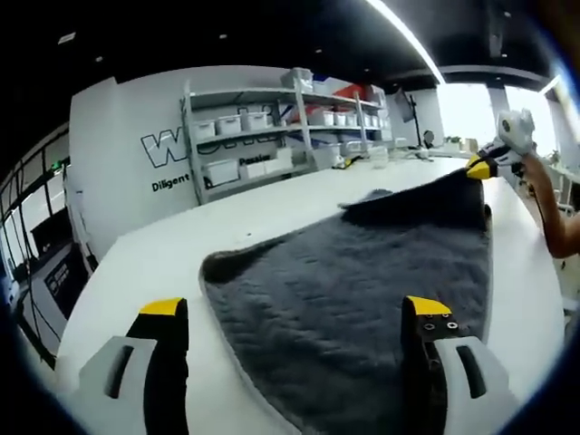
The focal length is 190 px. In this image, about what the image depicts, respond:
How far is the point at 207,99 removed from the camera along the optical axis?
1.823 m

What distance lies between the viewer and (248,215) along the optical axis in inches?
21.91

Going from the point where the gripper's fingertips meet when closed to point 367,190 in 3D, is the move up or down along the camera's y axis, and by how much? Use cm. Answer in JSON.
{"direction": "up", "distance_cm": 13.6}

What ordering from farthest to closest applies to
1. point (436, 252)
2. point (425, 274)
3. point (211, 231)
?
point (211, 231) → point (436, 252) → point (425, 274)

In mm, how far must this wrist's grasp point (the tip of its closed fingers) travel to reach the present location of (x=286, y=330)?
64

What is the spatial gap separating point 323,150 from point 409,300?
8.891 ft

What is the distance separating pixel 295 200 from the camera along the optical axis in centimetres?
62.5

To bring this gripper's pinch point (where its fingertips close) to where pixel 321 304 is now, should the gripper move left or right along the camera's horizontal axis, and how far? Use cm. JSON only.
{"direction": "right", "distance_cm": 3.1}

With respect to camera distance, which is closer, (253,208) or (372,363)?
(372,363)

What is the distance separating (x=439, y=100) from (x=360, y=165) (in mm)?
5463

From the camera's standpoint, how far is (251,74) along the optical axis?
2476 mm

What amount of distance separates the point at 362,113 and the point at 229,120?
258.6cm

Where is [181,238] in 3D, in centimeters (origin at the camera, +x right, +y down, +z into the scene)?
(-31.0, 6.1, 46.5)

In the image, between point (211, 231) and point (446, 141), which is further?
point (446, 141)

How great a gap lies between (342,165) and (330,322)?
46.58 inches

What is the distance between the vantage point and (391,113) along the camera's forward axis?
4.709 meters

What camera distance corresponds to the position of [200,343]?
147mm

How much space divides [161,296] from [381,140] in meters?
5.441

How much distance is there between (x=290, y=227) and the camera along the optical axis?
16.10 inches

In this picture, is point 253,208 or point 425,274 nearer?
point 425,274

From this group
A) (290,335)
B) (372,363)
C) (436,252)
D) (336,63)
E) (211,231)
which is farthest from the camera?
(336,63)

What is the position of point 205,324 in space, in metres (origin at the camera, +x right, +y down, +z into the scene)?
(-0.099, 0.121, 0.174)

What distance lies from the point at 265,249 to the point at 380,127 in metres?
4.688

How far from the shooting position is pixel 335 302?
18.2 centimetres

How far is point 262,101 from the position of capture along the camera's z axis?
2630 mm

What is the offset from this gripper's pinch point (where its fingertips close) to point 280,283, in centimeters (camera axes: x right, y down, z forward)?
(-1.4, 3.2, 10.4)

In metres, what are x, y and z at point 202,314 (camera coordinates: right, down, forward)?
(-0.109, 0.118, 0.190)
